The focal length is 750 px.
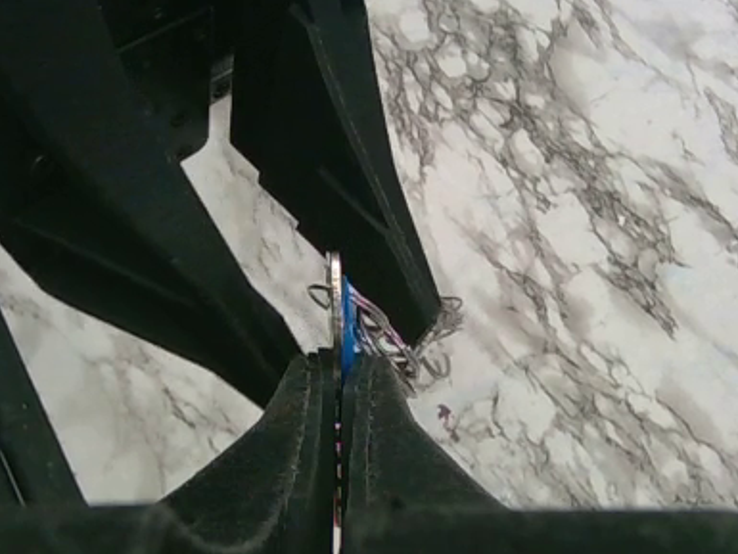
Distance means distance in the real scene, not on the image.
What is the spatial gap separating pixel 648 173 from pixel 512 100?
0.378 ft

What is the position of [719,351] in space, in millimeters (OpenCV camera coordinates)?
(240, 51, 508)

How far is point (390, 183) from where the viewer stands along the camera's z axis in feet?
0.56

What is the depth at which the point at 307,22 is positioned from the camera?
6.02 inches

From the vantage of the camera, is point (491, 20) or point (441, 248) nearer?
point (441, 248)

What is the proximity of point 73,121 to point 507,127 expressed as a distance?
46.6 cm

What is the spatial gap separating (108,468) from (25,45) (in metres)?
0.36

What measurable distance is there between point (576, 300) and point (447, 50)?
0.22 metres

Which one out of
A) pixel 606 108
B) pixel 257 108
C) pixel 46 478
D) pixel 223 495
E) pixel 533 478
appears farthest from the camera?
pixel 606 108

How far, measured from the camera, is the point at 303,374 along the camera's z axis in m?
0.13

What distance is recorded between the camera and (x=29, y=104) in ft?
0.39

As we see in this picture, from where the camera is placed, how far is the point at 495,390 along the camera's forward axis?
0.48 metres

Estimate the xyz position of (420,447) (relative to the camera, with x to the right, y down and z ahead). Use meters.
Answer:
(0.007, 0.021, 0.094)

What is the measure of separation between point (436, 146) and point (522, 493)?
0.25 meters

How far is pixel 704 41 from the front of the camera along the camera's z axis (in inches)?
24.20

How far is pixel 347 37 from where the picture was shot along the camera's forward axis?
6.29 inches

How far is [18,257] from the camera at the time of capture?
0.17m

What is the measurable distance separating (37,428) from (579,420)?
1.086ft

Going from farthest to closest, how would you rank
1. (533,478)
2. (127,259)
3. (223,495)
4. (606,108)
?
(606,108)
(533,478)
(127,259)
(223,495)

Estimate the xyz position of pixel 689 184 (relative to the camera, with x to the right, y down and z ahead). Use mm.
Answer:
(240, -69, 557)

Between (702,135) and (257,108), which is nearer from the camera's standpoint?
(257,108)

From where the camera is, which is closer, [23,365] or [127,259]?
[127,259]

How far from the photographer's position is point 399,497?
79 millimetres
